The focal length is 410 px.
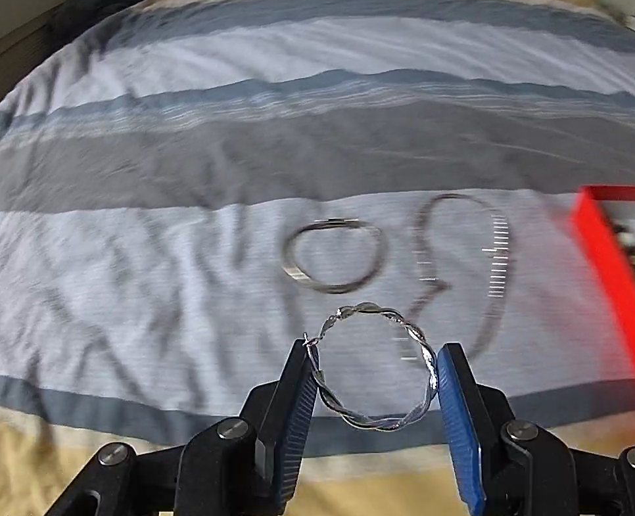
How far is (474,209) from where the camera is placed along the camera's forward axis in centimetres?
30.8

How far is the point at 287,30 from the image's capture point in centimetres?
69.4

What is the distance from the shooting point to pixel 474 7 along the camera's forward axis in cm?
82.3

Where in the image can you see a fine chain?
(499,261)

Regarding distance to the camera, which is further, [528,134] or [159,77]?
[159,77]

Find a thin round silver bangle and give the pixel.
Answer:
(335, 255)

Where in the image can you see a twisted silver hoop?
(368, 370)

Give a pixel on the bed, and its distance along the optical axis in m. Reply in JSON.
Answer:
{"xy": [209, 167], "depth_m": 0.385}

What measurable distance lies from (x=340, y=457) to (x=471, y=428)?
13.6 centimetres

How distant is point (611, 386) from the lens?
19.4cm

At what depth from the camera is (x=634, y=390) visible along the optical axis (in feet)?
0.619

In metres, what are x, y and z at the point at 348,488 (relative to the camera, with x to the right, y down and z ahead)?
(0.012, 0.118, 0.184)

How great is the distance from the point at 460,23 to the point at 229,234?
70.4 centimetres

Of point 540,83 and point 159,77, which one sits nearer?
point 540,83

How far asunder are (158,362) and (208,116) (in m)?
0.326

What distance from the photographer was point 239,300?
10.60 inches

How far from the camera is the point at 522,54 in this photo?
57.6cm

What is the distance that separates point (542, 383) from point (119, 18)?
1.306 m

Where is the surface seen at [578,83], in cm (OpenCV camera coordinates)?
(39.9, -27.5, 49.3)

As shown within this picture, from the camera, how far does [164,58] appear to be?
2.143 feet

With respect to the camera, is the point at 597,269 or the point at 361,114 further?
the point at 361,114
